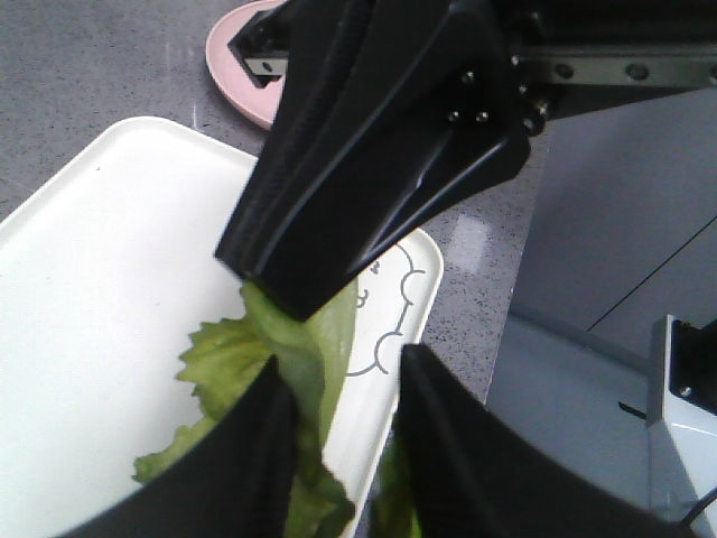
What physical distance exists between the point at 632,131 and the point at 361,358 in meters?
0.782

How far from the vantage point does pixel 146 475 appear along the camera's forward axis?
0.568 feet

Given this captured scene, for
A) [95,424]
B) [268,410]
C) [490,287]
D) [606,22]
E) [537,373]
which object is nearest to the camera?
[268,410]

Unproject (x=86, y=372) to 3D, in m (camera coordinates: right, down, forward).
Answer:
(-0.144, 0.071, 0.314)

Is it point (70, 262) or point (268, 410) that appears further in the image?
point (70, 262)

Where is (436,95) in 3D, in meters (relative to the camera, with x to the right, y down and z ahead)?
(0.023, -0.037, 0.137)

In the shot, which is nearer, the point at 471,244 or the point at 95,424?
the point at 95,424

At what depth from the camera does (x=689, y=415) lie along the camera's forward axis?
459 millimetres

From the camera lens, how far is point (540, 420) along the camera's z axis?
48.88 inches

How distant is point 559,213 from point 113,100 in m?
0.896

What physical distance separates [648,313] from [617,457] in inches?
12.78

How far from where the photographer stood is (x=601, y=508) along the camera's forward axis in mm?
63

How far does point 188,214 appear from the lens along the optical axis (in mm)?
393

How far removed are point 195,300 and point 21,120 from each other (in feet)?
0.690

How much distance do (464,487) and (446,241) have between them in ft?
1.205

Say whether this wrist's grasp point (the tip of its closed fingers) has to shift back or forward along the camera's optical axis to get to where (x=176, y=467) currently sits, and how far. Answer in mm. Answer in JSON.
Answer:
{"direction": "back", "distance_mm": 46}

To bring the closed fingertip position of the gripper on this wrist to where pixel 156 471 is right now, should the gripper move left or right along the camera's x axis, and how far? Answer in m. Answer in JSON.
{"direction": "left", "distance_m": 0.055}

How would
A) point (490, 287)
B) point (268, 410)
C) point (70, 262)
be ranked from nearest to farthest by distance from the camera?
point (268, 410) < point (70, 262) < point (490, 287)

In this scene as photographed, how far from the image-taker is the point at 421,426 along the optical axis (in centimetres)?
9.6

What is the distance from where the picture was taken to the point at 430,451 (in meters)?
0.090

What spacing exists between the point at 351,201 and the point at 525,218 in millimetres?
367

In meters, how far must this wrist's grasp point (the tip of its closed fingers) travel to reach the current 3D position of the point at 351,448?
0.214

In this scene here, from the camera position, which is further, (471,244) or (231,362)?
(471,244)

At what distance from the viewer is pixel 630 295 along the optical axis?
1184 mm

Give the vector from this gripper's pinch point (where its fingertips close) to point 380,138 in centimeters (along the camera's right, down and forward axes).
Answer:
(0.8, -5.5, 0.5)

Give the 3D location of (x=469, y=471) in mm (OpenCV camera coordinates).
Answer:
(16, 29, 72)

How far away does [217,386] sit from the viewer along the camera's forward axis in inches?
5.24
